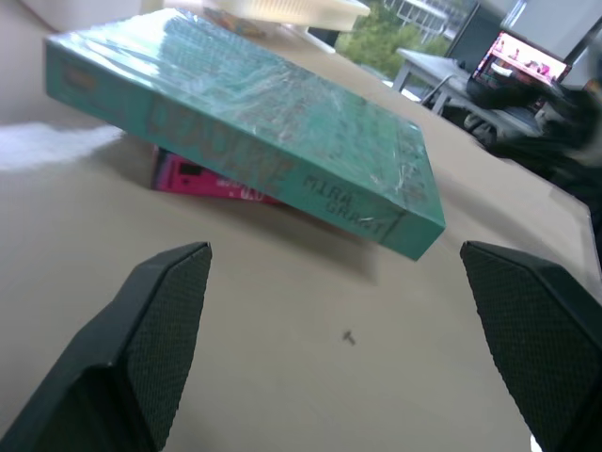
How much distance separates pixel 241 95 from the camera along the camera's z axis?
22.4cm

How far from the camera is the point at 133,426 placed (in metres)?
0.061

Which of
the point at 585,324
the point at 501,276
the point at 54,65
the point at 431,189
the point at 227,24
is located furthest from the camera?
the point at 227,24

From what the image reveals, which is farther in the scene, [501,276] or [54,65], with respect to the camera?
[54,65]

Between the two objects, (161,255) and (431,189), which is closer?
(161,255)

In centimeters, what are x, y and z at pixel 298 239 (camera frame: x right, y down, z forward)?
(-0.2, 0.8, 23.9)

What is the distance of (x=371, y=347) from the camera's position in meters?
0.194

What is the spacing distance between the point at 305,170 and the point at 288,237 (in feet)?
0.174

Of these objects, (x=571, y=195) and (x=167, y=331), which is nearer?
(x=167, y=331)

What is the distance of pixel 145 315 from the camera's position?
6.3 cm

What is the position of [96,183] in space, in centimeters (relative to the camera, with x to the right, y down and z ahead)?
(-11.4, -2.5, 20.5)

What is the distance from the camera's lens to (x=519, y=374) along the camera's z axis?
77mm

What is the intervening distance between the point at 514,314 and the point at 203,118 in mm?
164

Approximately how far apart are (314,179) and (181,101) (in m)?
0.079

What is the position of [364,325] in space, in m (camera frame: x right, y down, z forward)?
(0.035, 0.054, 0.205)

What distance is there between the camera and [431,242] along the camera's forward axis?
21.5 centimetres

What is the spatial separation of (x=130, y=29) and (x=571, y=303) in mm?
261

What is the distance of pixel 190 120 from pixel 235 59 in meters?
0.106

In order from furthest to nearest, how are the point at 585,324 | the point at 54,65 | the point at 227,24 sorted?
1. the point at 227,24
2. the point at 54,65
3. the point at 585,324

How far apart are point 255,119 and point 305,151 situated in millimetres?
34

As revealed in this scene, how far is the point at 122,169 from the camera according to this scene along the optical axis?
221 millimetres

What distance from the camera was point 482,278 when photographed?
94 mm

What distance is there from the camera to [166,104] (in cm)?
18.6
